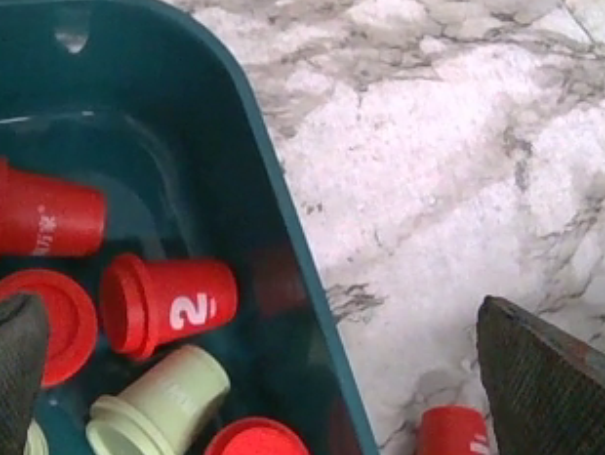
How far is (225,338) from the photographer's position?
11.25 inches

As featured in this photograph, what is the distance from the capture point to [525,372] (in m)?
0.124

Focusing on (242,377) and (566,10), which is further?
(566,10)

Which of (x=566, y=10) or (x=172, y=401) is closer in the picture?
(x=172, y=401)

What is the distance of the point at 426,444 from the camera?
28.8 centimetres

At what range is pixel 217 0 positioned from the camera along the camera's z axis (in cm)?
34.9

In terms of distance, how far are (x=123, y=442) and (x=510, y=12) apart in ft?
0.981

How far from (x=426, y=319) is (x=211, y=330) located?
0.314ft

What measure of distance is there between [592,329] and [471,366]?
6.8 cm

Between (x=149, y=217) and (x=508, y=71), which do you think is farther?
(x=508, y=71)

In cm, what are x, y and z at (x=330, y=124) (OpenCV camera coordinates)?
(1.2, -4.7, 34.5)

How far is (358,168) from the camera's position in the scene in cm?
34.2

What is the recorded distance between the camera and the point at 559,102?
39.6 centimetres

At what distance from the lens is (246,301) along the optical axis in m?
0.278

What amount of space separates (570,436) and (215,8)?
0.284 metres

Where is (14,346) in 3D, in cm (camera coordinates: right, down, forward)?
(-5.0, 2.1, 13.1)

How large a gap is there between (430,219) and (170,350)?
0.133 metres

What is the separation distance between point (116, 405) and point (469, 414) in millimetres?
133

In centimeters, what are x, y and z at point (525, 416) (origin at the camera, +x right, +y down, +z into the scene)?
(3.6, 3.0, 12.4)

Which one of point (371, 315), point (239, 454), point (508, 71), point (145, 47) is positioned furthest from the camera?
point (508, 71)

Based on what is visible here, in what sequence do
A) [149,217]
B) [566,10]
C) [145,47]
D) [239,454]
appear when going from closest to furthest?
[239,454] → [145,47] → [149,217] → [566,10]

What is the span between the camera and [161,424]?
0.788 feet

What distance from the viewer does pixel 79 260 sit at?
28.0 cm
